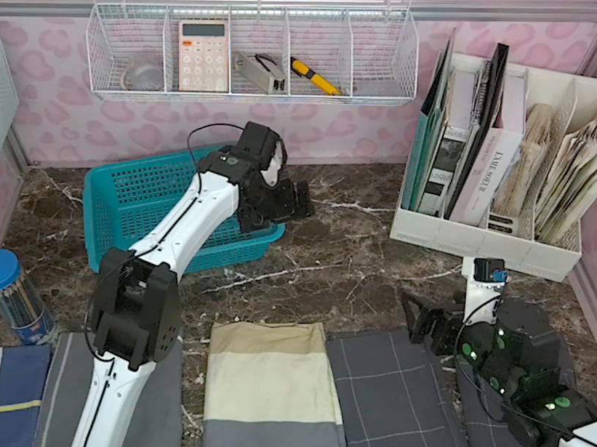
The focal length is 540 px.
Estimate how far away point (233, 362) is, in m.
0.918
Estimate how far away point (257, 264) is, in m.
1.058
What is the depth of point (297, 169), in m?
1.230
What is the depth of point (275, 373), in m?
0.895
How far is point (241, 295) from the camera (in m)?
1.017
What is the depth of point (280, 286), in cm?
103.1
